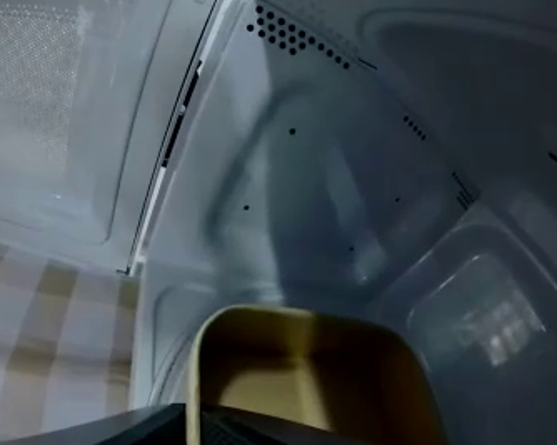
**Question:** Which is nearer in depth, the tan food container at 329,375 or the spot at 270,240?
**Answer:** The tan food container at 329,375

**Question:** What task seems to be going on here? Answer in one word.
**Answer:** Microwaving

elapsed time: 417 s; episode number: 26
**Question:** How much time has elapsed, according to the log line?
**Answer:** The elapsed time is 417 s.

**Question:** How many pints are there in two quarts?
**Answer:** There are four pints in two quarts.

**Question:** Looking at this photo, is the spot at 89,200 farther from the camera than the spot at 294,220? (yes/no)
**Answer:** No

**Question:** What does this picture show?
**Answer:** It shows the inside of an open microwave with a tan, rounded-corner container in it, seen from a camera on a gripper.

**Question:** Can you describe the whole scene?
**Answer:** The view looks into a pale microwave interior with small vent holes in the wall, and its door is open on the left. A tan container with rounded corners is at the bottom of the view, near the dark gripper parts at the edge. A striped or checked cloth in beige and white is visible at the lower left.

